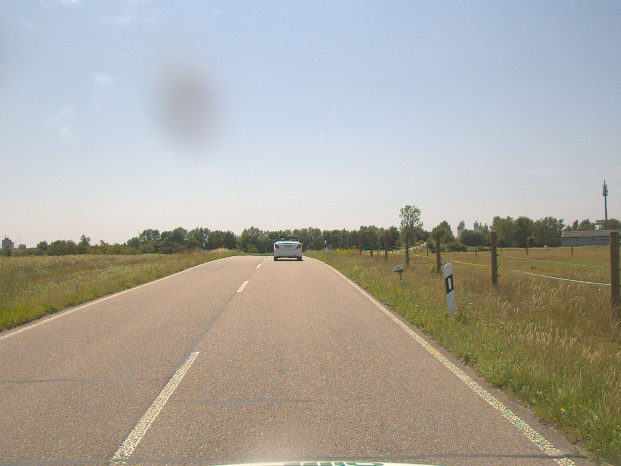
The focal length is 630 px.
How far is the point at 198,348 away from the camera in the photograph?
8.07 m

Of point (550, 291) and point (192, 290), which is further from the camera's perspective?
point (192, 290)

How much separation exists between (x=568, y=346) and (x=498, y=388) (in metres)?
0.94

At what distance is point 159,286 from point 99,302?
447cm

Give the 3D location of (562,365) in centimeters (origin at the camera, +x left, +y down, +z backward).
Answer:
(-250, 125, -627)

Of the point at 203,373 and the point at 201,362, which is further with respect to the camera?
the point at 201,362

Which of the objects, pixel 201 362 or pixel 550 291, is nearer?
pixel 201 362

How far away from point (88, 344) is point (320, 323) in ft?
11.9

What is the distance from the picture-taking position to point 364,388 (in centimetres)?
620

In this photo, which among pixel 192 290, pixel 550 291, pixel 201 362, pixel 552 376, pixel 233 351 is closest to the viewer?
pixel 552 376

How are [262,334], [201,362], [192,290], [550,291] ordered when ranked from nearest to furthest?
[201,362] → [262,334] → [550,291] → [192,290]

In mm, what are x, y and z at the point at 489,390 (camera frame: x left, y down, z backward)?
(-1716, 1443, -6057)

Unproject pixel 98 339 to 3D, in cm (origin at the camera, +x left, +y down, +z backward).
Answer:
(298, 143, -874)

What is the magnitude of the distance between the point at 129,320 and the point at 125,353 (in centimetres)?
300

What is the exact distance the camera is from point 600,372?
18.8 ft

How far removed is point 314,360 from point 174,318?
422cm

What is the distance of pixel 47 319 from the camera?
1084cm

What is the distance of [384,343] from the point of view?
8.46 meters

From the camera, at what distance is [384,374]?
6.63 m

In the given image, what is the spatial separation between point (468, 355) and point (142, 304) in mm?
7717

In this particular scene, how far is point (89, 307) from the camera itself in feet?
41.3

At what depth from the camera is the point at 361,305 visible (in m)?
12.9

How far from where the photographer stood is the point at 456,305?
10445 mm
